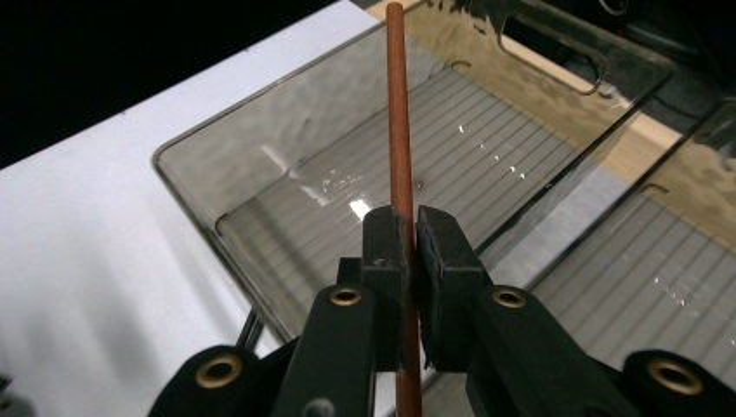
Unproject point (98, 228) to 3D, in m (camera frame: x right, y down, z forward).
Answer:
(-0.193, 0.014, 0.269)

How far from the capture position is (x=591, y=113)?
266mm

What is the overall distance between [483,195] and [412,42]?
0.128m

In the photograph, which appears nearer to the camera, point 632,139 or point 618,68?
point 618,68

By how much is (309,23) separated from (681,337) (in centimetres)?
39.0

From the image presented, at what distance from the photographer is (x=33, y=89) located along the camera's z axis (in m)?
0.342

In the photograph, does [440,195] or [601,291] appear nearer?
[601,291]

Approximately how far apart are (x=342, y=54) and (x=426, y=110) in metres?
0.091

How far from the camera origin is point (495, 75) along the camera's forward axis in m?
0.313

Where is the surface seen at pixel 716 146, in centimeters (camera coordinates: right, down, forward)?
(20.3, -3.6, 21.8)

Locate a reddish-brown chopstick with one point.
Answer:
(398, 112)

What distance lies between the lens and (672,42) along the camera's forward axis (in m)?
1.277

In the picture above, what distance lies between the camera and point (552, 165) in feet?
0.887

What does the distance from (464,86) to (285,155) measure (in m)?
0.163

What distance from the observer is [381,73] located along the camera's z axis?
0.933 feet

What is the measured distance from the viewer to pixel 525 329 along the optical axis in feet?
0.198

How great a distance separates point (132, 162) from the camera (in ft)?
0.985

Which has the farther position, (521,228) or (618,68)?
(618,68)
